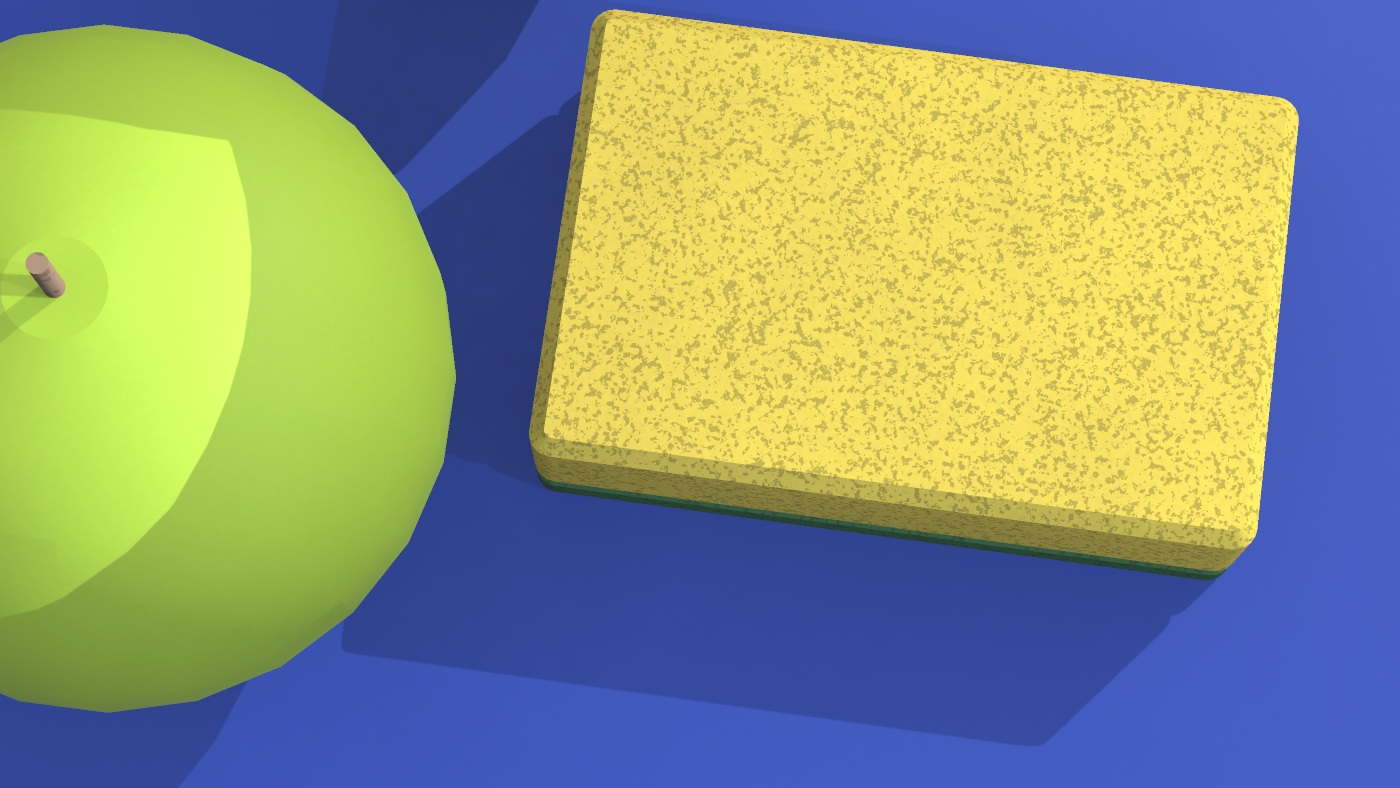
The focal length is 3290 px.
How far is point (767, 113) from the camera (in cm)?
42.8
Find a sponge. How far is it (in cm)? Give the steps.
Position in the image: (916, 295)
Opposite edges: (557, 247), (1275, 343)
Size in pixels = √((1275 − 557)² + (343 − 247)²) = 724 px
Real size ≈ 9.3 cm
Distance from the camera = focal length × real size / size in pixels = 3290 × 9.3 / 724 = 42.3 cm
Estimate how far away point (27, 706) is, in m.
0.436
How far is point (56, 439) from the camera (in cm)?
36.7
